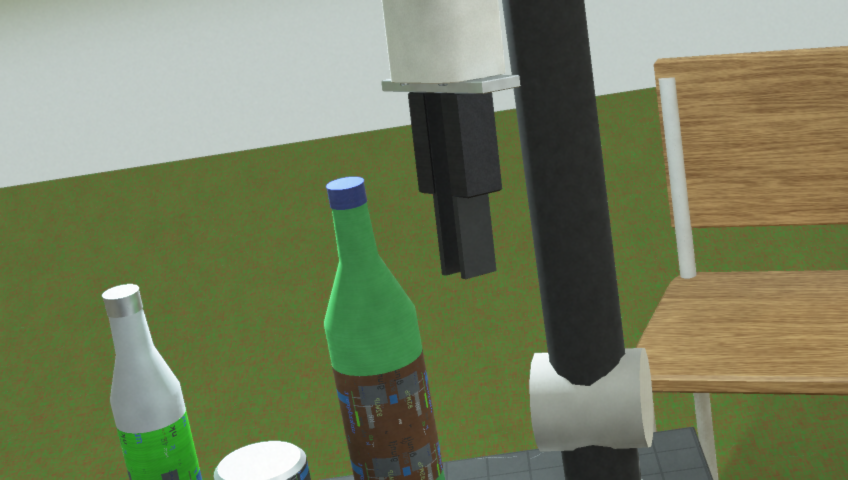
From the camera, how far is point [10, 289]? Answer in a sentence.
Point [10, 289] sits about 4.66 m away.
Need the closer of the bottle at [146, 397] and point [190, 392] to the camera. Tell me briefly.
The bottle at [146, 397].
Is point [392, 261] at a shallower depth than point [533, 162]?
Nope
How far is it from the bottle at [146, 397] over to point [421, 356]? Tell me briefly.
About 0.23 m, straight-line.
